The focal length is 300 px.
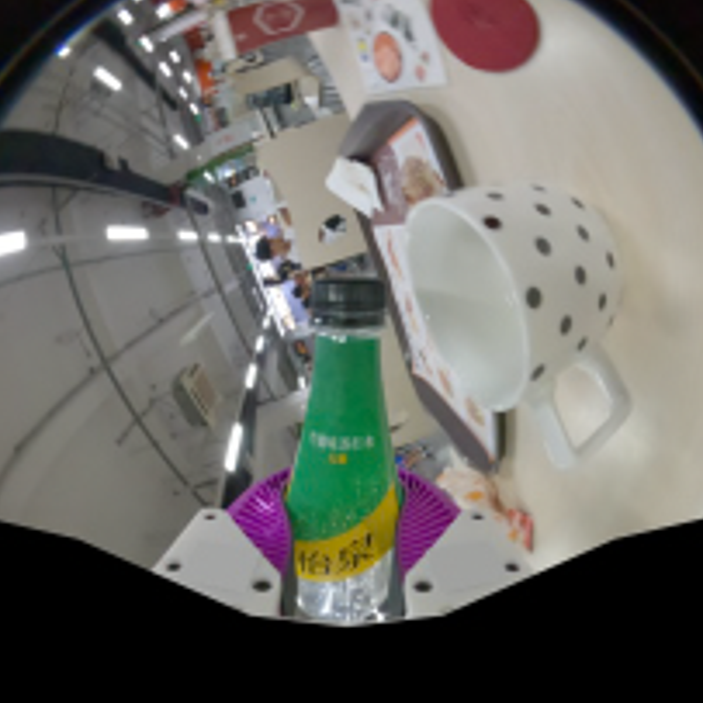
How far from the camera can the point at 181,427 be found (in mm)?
4113

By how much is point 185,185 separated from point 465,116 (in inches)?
277.48

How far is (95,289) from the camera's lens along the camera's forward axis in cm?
273.4

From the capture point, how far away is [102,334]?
9.185 feet

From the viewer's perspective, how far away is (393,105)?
0.174 meters

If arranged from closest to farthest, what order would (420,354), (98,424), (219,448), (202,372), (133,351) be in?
(420,354) → (98,424) → (133,351) → (202,372) → (219,448)

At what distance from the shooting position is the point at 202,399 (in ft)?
12.563

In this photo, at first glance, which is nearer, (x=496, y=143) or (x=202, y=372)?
(x=496, y=143)

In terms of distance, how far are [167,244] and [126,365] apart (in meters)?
2.834

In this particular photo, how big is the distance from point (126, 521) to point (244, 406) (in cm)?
292.8

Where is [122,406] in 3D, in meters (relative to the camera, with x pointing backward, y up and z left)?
(-2.968, -0.704, 2.897)

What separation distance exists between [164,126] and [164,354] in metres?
4.927

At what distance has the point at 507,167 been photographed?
0.423ft

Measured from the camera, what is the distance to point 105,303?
2.933m

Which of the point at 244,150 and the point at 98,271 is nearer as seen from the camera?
the point at 98,271

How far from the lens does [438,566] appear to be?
65mm

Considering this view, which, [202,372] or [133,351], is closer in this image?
[133,351]

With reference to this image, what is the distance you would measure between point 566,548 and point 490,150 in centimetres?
32.9

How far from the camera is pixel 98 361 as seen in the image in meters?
2.601

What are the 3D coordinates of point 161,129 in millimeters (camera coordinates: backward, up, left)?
(-3934, 4652, 3970)

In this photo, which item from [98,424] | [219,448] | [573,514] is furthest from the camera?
[219,448]

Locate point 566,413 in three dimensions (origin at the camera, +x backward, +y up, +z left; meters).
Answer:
(-0.162, -0.042, -0.145)

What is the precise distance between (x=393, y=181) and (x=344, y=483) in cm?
29.8
